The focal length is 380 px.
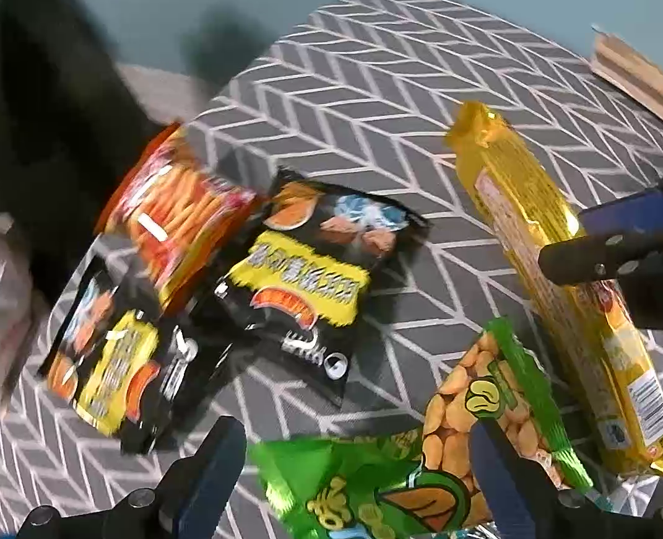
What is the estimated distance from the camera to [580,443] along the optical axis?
15.2 cm

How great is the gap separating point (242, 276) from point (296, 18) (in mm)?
416

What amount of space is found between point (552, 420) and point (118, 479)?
0.746 ft

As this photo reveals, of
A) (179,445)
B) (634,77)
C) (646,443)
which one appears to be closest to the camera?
(646,443)

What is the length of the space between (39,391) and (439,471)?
0.847 feet

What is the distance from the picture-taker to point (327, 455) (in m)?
0.141

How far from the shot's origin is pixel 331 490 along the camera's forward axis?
0.441 feet

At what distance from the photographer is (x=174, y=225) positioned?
6.79 inches

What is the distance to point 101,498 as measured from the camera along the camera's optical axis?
0.169 meters

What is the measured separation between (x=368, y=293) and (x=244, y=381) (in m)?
0.078

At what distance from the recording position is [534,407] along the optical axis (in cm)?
11.8

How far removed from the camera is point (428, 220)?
206 mm

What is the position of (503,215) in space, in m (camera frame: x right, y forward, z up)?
(0.082, 0.170, 0.028)

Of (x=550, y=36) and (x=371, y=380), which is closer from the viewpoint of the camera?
(x=371, y=380)

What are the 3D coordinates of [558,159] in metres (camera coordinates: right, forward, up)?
(0.147, 0.213, 0.078)

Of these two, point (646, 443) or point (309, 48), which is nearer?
point (646, 443)

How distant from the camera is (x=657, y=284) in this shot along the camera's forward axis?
6.8cm

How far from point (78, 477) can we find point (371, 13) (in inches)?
16.50

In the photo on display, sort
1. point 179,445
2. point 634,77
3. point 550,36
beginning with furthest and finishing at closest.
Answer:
point 550,36 > point 634,77 > point 179,445

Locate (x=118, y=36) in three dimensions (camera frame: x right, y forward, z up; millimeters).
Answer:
(-484, 644, 547)

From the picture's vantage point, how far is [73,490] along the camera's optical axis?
17.1 centimetres

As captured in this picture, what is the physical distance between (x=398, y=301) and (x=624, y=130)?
0.233 meters

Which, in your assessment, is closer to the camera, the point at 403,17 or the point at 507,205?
the point at 507,205
